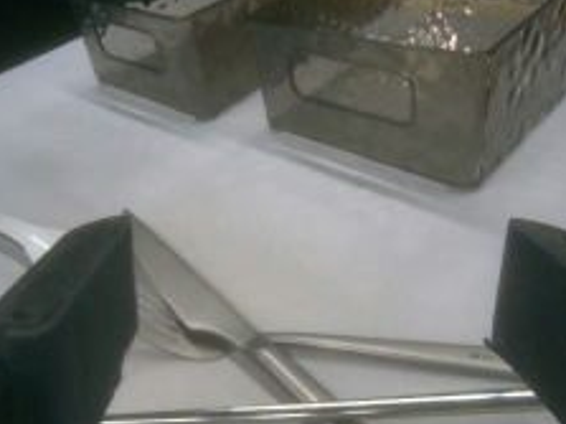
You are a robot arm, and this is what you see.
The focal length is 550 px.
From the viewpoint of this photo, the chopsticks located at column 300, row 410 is 207 mm away.
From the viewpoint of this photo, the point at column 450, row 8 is 489 mm away.
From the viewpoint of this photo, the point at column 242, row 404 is 213 mm away.
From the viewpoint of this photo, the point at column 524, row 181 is 293 mm away.
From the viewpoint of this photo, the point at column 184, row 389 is 222 mm away.
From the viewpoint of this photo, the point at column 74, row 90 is 474 mm away.
